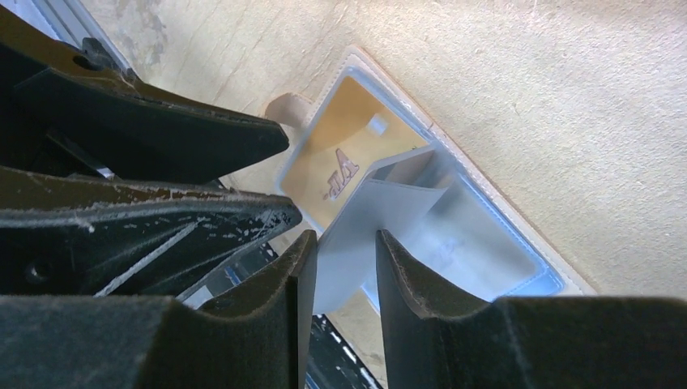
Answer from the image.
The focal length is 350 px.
- range to the point at <136, 74>: 32cm.
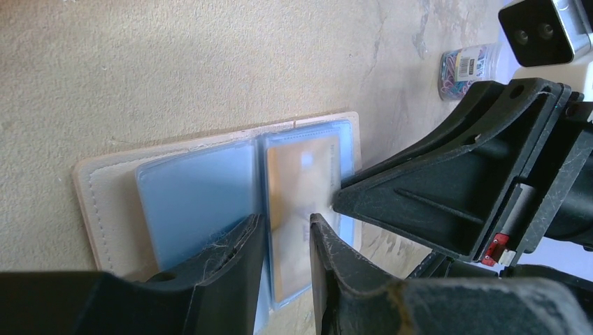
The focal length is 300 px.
- range to the point at <573, 234>: 17cm.
